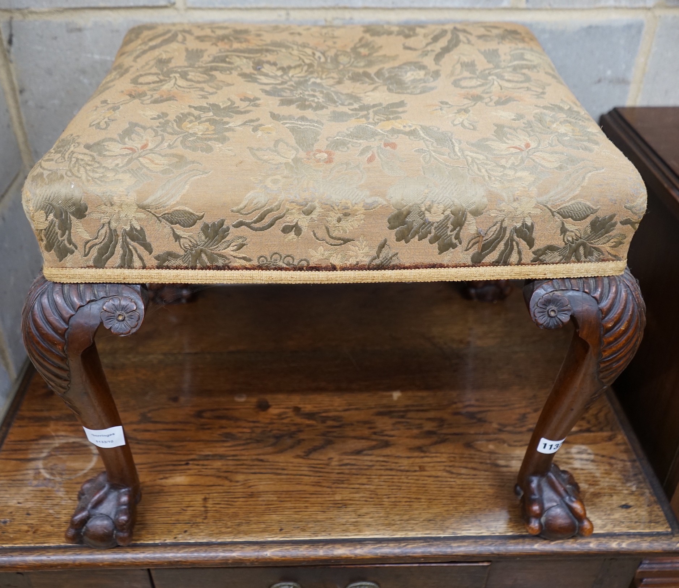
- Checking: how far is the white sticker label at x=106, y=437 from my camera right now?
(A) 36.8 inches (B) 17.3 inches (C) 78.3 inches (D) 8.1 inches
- (A) 36.8 inches
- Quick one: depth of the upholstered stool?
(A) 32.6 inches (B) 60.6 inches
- (A) 32.6 inches
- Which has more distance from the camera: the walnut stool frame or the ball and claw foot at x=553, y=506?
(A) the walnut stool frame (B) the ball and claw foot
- (B) the ball and claw foot
